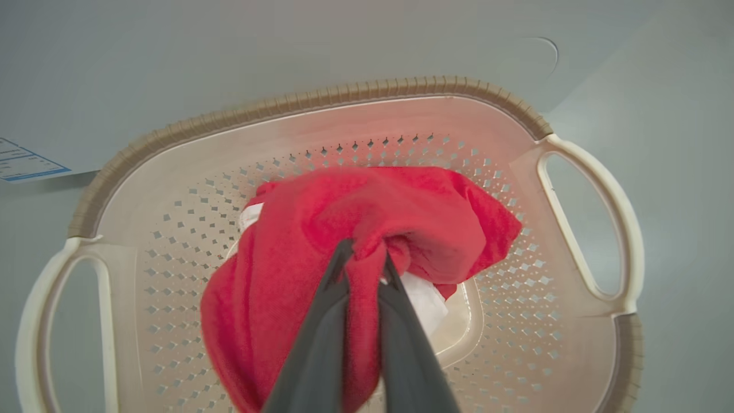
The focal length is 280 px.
The z-distance from the camera to the point at [481, 346] is 0.22 meters.
Ranking the basket seen at [321, 98] and the point at [625, 229] by depth, the farther comes out as the basket seen at [321, 98].
Measured point to point, the point at [600, 133] and the basket seen at [321, 98] are 0.37 meters apart.
